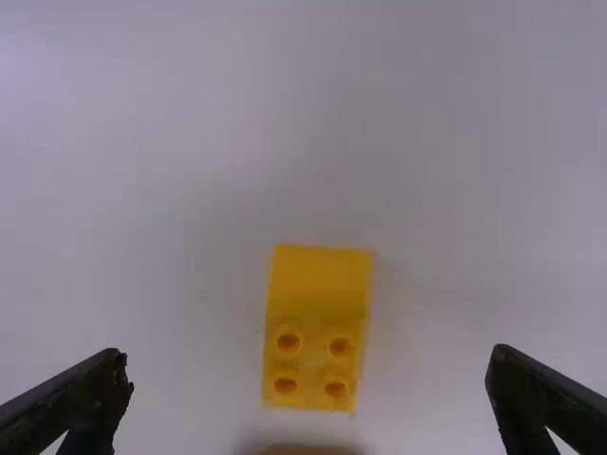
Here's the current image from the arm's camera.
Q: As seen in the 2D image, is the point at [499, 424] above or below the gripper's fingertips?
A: below
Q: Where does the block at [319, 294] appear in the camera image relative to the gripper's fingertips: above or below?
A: above
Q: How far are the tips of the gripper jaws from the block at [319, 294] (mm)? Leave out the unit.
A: 22
